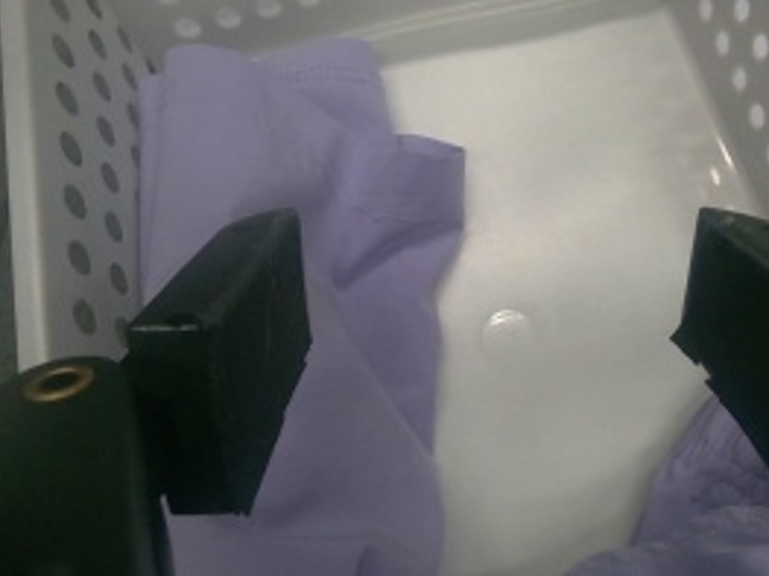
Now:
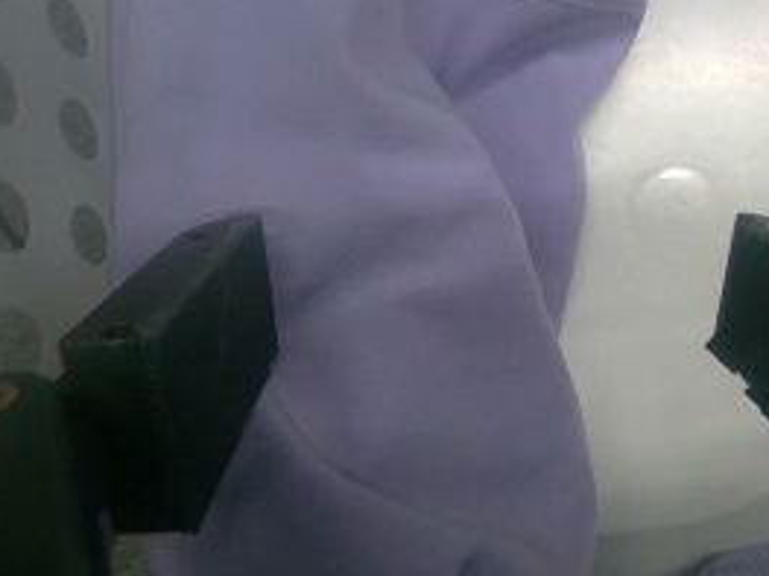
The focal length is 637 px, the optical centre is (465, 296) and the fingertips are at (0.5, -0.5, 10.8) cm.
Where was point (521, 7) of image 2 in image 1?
[378, 226]
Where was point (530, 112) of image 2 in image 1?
[395, 287]
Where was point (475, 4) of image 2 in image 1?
[351, 227]
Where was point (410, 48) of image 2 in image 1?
[315, 257]
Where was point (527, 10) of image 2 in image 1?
[382, 228]
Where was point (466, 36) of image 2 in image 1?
[348, 246]
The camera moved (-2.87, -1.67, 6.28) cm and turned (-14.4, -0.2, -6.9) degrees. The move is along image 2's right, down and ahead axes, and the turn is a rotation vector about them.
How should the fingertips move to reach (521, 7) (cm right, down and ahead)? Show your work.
In image 1: (378, 226)
Lens distortion: small
Without the rotation = (378, 226) rotated by (14.4, 0.2, 6.9) degrees = (394, 45)
Shift in x = 394 - 521 = -127 px
Pixels from centre = 394 - 465 = -71 px
Depth = (focal length · move right - pixels from centre · move ahead) / shift = (637 · (-2.87) - (-71) · 6.28) / (-127) = (-1828.19 - (-445.88)) / (-127) = -1382.31 / (-127) = 10.9 cm
Right of the camera = (x - centre x) · depth / focal length = (521 - 465) · 10.9 / 637 = 1.0 cm
Down from the camera = (y - centre y) · depth / focal length = (7 - 296) · 10.9 / 637 = -4.9 cm
Offset = (right, down, depth) - fingertips = (1.0, -4.9, 10.9) - (0.5, -0.5, 10.8) = (0.5, -4.4, 0.1) cm
If I closed now, would that point be between the fingertips? no
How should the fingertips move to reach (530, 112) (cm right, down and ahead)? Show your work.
In image 1: (395, 287)
Lens distortion: small
Without the rotation = (395, 287) rotated by (14.4, 0.2, 6.9) degrees = (406, 115)
Shift in x = 406 - 530 = -124 px
Pixels from centre = 406 - 465 = -59 px
Depth = (focal length · move right - pixels from centre · move ahead) / shift = (637 · (-2.87) - (-59) · 6.28) / (-124) = (-1828.19 - (-370.52)) / (-124) = -1457.67 / (-124) = 11.8 cm
Right of the camera = (x - centre x) · depth / focal length = (530 - 465) · 11.8 / 637 = 1.2 cm
Down from the camera = (y - centre y) · depth / focal length = (112 - 296) · 11.8 / 637 = -3.4 cm
Offset = (right, down, depth) - fingertips = (1.2, -3.4, 11.8) - (0.5, -0.5, 10.8) = (0.7, -2.9, 1.0) cm
If I closed now, would that point be between the fingertips? no
